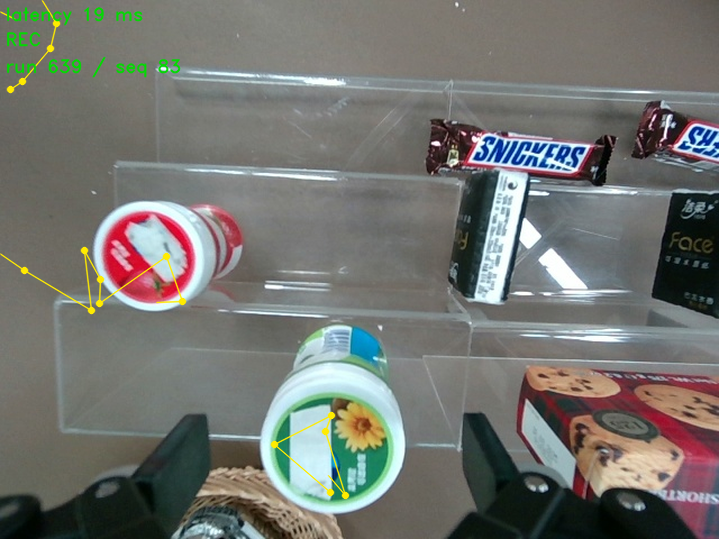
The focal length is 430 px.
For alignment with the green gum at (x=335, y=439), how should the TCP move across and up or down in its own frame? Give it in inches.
0.0 in left and 0.4 in down, then it's aligned.
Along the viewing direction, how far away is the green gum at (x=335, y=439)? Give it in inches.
That's 6.3 in.
